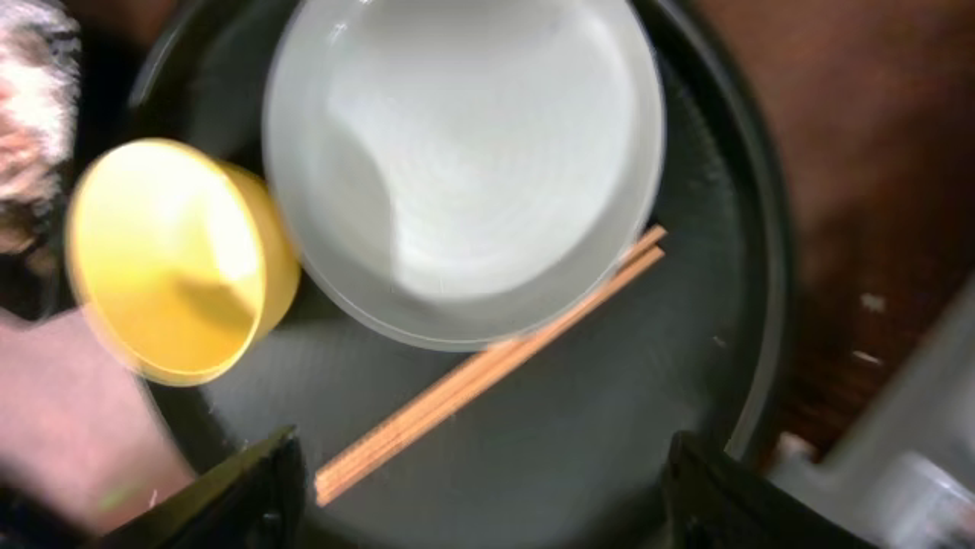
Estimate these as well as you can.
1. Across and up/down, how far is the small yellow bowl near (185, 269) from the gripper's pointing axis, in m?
Left: 0.184 metres and down: 0.052 metres
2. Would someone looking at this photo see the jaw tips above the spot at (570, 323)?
No
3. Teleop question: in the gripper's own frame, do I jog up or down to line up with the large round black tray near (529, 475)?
Down
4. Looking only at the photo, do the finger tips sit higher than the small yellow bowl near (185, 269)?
No
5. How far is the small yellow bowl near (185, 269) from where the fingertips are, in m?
0.278 metres
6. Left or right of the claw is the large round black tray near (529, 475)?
Right
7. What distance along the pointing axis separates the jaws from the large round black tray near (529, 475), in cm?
12.5 centimetres
